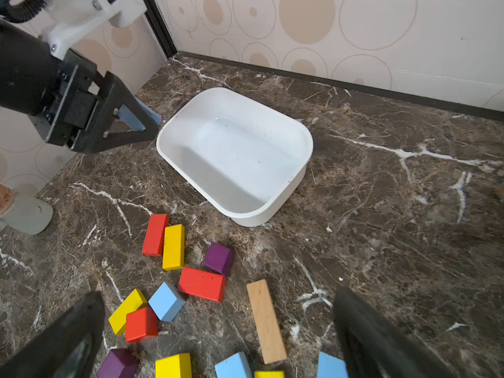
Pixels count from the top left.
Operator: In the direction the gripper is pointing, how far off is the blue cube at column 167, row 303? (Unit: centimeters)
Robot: 12.9 cm.
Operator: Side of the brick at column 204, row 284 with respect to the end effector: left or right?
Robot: Left.
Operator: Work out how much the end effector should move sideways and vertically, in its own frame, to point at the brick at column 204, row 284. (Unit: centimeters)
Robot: Left by 2.0 cm, then down by 17.8 cm.
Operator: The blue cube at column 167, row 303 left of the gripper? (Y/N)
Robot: Y.
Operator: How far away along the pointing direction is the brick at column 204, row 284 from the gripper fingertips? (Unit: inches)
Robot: 5.8 in.
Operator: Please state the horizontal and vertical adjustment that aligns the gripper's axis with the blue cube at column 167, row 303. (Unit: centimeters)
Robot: Left by 6.5 cm, then down by 18.7 cm.
